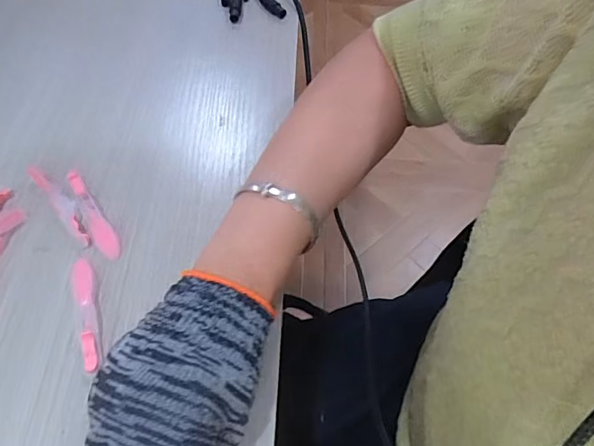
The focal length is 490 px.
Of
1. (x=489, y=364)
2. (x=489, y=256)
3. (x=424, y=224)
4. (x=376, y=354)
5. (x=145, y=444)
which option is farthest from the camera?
(x=424, y=224)

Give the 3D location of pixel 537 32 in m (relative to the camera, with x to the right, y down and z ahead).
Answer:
(0.116, -0.091, 0.236)

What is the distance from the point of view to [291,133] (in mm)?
306

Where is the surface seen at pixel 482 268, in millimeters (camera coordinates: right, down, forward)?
(95, 23, 253)

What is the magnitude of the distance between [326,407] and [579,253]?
24.9 cm

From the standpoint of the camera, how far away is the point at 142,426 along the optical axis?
0.679ft

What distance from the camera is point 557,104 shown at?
220mm

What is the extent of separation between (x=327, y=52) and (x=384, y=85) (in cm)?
137.9

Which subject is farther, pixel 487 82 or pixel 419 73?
pixel 419 73

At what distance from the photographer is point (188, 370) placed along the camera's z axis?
0.222m

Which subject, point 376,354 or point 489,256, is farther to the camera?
point 376,354

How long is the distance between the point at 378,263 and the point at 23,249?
963 mm

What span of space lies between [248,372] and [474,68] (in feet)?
0.657

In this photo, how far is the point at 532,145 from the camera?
0.757 ft

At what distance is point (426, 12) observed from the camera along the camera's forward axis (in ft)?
0.954

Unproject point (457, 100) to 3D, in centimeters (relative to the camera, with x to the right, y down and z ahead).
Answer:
(9.3, -7.1, 28.3)

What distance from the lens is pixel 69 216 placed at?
33.5cm

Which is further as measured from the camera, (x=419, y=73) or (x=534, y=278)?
(x=419, y=73)

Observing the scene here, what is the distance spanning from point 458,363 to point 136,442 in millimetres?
158

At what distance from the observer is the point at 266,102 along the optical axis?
46.2 cm

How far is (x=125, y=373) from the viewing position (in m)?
0.223

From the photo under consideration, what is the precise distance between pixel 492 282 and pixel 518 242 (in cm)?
2.3

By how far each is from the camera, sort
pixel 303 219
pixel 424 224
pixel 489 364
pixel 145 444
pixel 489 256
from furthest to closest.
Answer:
1. pixel 424 224
2. pixel 303 219
3. pixel 489 256
4. pixel 489 364
5. pixel 145 444
